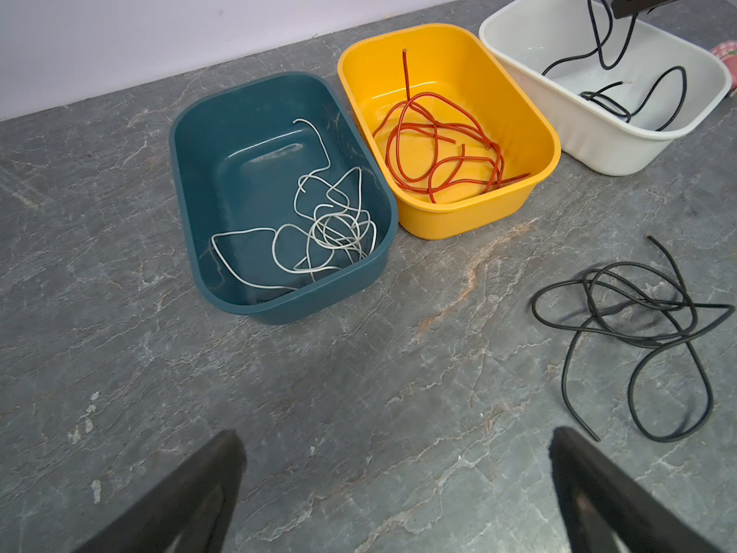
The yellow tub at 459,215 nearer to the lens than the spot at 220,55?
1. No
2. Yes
2
